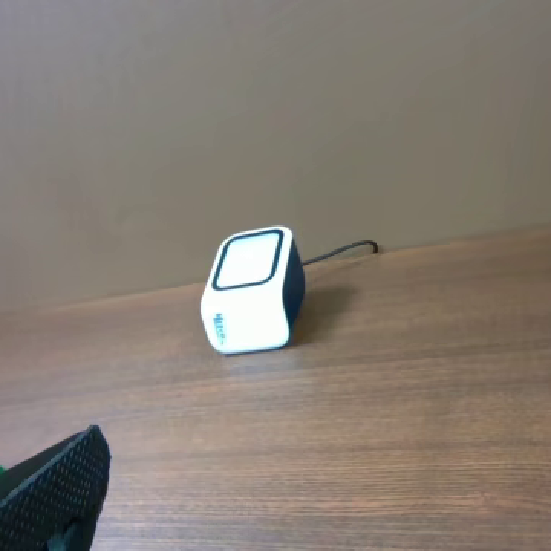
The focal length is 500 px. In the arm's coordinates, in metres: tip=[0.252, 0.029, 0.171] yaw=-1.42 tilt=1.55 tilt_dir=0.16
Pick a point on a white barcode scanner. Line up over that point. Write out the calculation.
White barcode scanner: at (254, 285)
Going straight down, the gripper lands: below the image
Gap right in the image ≈ -0.128 m
Gap up in the image ≈ 0.366 m
Image right, in the arm's axes = (cos(yaw), sin(yaw)) = (cos(-1.42), sin(-1.42)) = (0.150, -0.989)
Image up, in the arm's axes = (-sin(yaw), cos(yaw)) = (0.989, 0.150)
Move = gap right × image right + gap up × image up = -0.128 × (0.150, -0.989) + 0.366 × (0.989, 0.150) = (0.343, 0.181) m
Target = tip + move = (0.252, 0.029) + (0.343, 0.181) = (0.595, 0.210) m
Distance to move = √(0.343² + 0.181²) = 0.388 m
Lined up already (within 0.02 m)? 0.388 ≥ 0.02, so no
